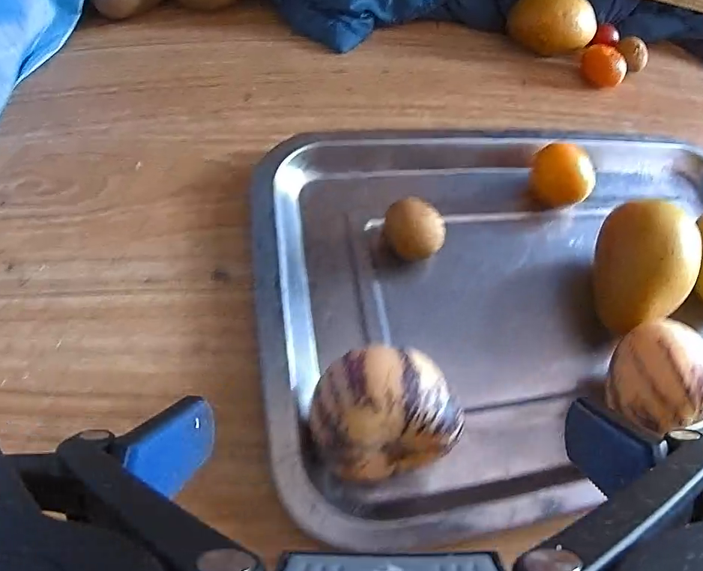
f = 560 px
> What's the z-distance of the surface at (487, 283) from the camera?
26.3 cm
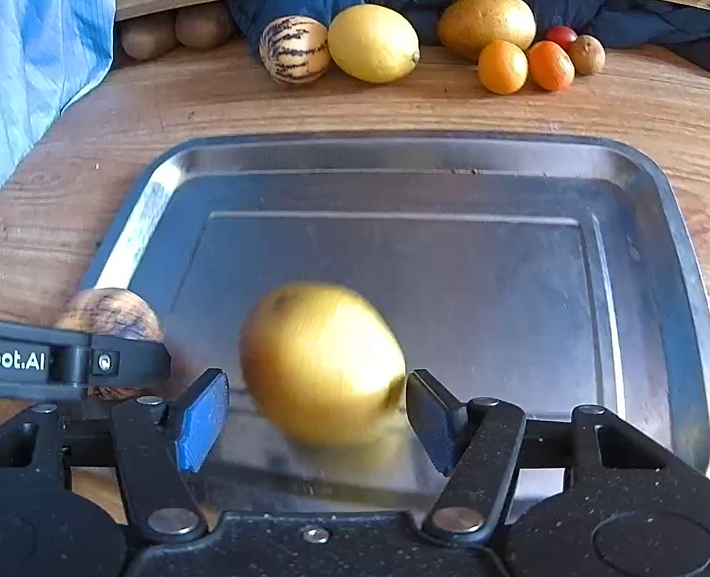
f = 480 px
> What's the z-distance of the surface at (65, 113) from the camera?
38.0 cm
